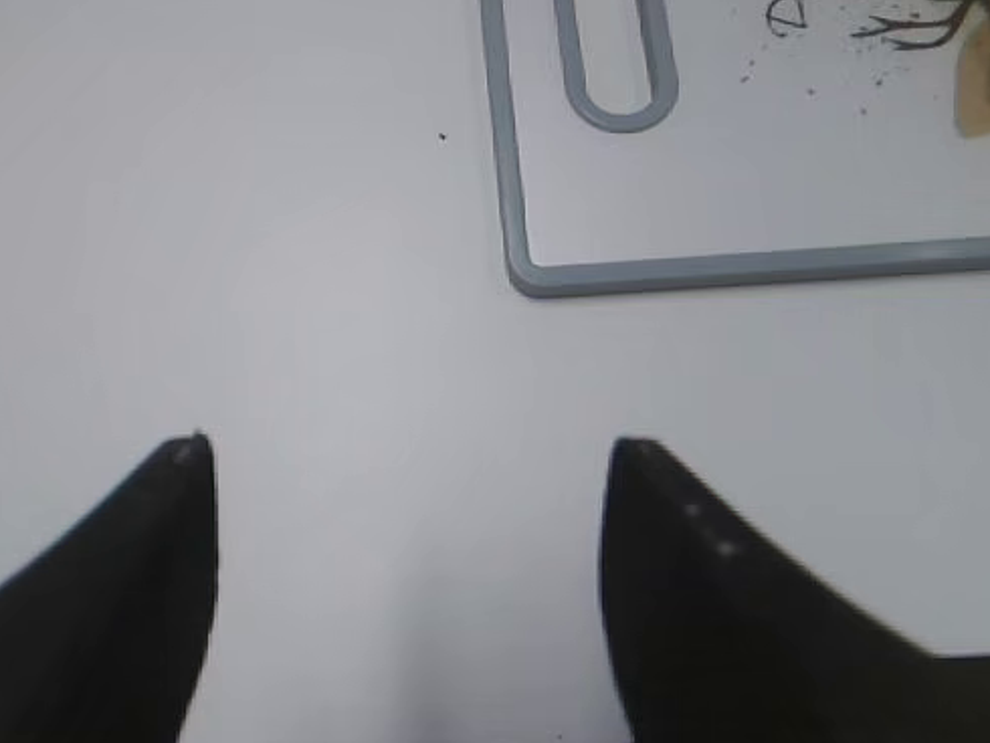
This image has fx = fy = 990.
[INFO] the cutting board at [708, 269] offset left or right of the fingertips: Right: 0.10 meters.
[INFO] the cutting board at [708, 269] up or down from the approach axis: Down.
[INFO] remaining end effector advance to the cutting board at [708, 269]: 0.21 meters.
